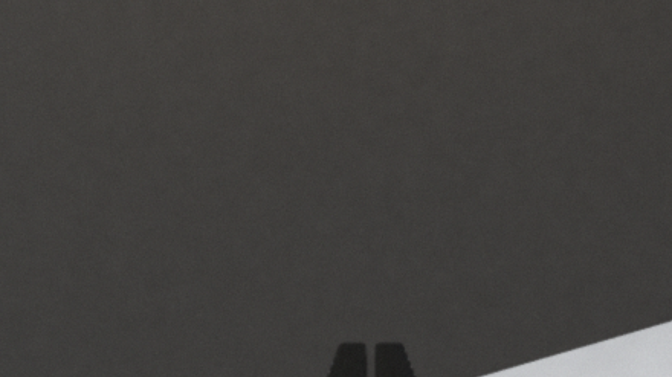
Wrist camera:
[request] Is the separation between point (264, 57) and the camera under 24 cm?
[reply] no
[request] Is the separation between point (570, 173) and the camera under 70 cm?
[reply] yes
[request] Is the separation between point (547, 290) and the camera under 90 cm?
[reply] yes
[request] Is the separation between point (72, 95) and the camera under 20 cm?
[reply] no
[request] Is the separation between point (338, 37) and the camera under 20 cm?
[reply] no
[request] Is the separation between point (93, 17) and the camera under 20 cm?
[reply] no
